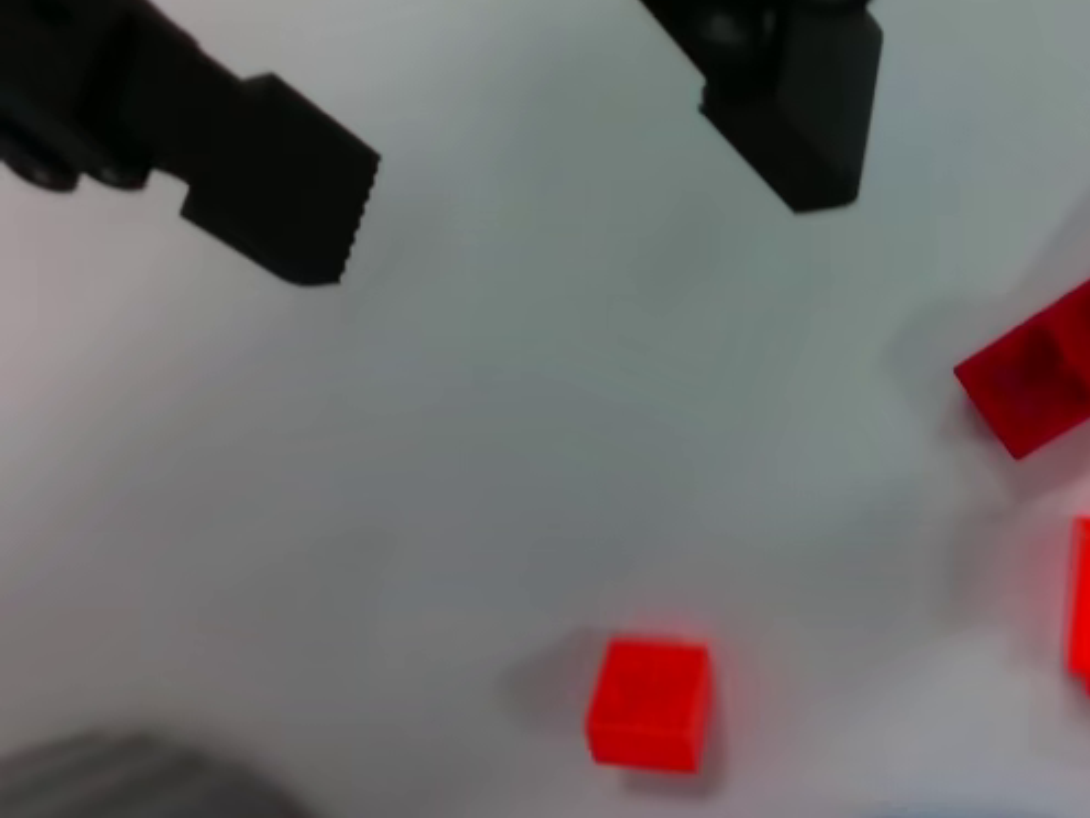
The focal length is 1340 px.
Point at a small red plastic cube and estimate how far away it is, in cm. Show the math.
Position in the image: (651, 706)
Opposite edges: (642, 769), (659, 638)
Size in pixels = √((659 − 642)² + (769 − 638)²) = 132 px
Real size ≈ 1.8 cm
Depth = focal length × real size / size in pixels = 1340 × 1.8 / 132 = 18.3 cm
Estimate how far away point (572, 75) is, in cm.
21.1
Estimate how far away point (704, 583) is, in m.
0.206
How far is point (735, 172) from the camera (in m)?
0.206
